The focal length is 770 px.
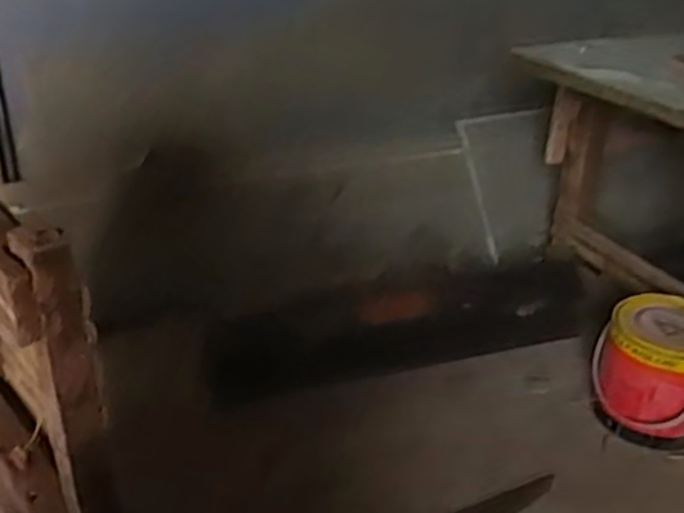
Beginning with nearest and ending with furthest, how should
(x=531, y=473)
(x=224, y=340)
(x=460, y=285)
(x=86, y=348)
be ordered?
1. (x=86, y=348)
2. (x=531, y=473)
3. (x=224, y=340)
4. (x=460, y=285)

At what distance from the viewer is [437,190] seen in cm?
157.5

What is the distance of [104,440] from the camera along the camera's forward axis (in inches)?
40.49

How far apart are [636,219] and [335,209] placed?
2.185 feet

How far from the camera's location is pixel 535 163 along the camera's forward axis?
1589mm

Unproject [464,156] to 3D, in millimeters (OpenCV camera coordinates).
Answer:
(252, -206, 1591)

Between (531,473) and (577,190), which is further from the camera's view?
(577,190)

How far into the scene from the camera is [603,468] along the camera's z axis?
1.075m

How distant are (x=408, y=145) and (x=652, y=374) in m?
0.690

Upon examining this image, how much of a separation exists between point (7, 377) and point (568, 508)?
732 mm

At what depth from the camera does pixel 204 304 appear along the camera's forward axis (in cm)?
125.0

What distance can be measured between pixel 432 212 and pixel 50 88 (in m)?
0.807

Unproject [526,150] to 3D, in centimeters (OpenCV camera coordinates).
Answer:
(37.9, -21.9, 159.3)

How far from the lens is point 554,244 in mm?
1572

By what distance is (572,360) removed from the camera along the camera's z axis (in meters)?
1.274

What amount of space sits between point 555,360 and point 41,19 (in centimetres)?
116.1

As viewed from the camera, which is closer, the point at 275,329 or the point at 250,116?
the point at 275,329

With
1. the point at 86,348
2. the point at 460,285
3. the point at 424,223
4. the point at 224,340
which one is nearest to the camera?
the point at 86,348

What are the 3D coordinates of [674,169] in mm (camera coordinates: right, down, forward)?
(646, -169, 1513)

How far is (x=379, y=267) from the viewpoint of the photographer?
1.514 metres

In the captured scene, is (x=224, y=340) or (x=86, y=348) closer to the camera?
(x=86, y=348)

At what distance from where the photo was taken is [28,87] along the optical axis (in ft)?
4.969

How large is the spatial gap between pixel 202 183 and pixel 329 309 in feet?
1.342
